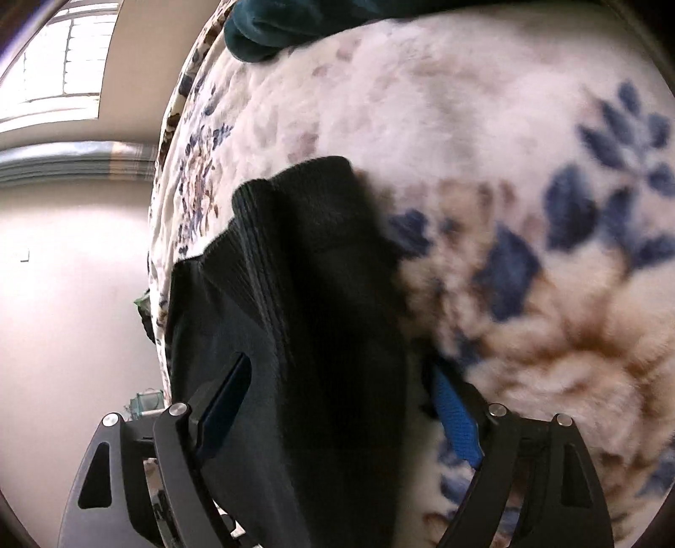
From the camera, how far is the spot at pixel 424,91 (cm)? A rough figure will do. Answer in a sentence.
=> The camera sees the spot at pixel 424,91 at a depth of 8 cm.
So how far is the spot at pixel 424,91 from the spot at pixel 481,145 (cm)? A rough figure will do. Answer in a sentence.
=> The Euclidean distance from the spot at pixel 424,91 to the spot at pixel 481,145 measures 4 cm.
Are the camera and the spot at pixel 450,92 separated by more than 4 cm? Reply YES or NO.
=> YES
